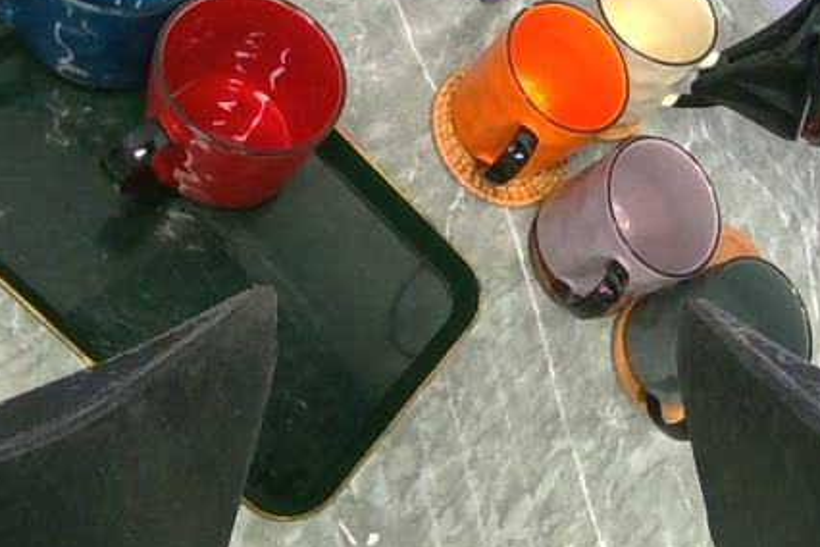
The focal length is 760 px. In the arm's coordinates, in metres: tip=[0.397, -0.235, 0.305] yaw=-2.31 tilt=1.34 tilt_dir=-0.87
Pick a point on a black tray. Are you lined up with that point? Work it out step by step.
Black tray: pixel (0, 141)
Spot straight below the gripper: (226, 457)
Offset right in the picture ≈ -0.133 m
Offset up in the picture ≈ 0.140 m
Picture right, in the arm's axes = (cos(yaw), sin(yaw)) = (cos(-2.31), sin(-2.31)) = (-0.674, -0.739)
Picture up, in the arm's axes = (-sin(yaw), cos(yaw)) = (0.739, -0.674)
Move = offset right × picture right + offset up × picture up = -0.133 × (-0.674, -0.739) + 0.140 × (0.739, -0.674) = (0.193, 0.004) m
New position = tip + move = (0.397, -0.235) + (0.193, 0.004) = (0.590, -0.231) m
Distance to move = √(0.193² + 0.004²) = 0.193 m
Lined up (within 0.02 m)? 0.193 ≥ 0.02, so no
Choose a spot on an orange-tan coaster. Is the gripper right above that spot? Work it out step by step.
Orange-tan coaster: pixel (451, 145)
Spot straight below the gripper: (226, 457)
Offset right in the picture ≈ 0.108 m
Offset up in the picture ≈ 0.205 m
Picture right, in the arm's axes = (cos(yaw), sin(yaw)) = (cos(-2.31), sin(-2.31)) = (-0.674, -0.739)
Picture up, in the arm's axes = (-sin(yaw), cos(yaw)) = (0.739, -0.674)
Move = offset right × picture right + offset up × picture up = 0.108 × (-0.674, -0.739) + 0.205 × (0.739, -0.674) = (0.079, -0.218) m
New position = tip + move = (0.397, -0.235) + (0.079, -0.218) = (0.476, -0.453) m
Distance to move = √(0.079² + (-0.218)²) = 0.232 m
Lined up (within 0.02 m)? 0.232 ≥ 0.02, so no
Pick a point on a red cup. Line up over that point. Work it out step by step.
Red cup: pixel (249, 78)
Spot straight below the gripper: (226, 457)
Offset right in the picture ≈ -0.026 m (measured parallel to the ground, though from here the point appears right of the landing spot)
Offset up in the picture ≈ 0.198 m
Picture right, in the arm's axes = (cos(yaw), sin(yaw)) = (cos(-2.31), sin(-2.31)) = (-0.674, -0.739)
Picture up, in the arm's axes = (-sin(yaw), cos(yaw)) = (0.739, -0.674)
Move = offset right × picture right + offset up × picture up = -0.026 × (-0.674, -0.739) + 0.198 × (0.739, -0.674) = (0.164, -0.114) m
New position = tip + move = (0.397, -0.235) + (0.164, -0.114) = (0.561, -0.349) m
Distance to move = √(0.164² + (-0.114)²) = 0.200 m
Already lined up (within 0.02 m)? 0.200 ≥ 0.02, so no
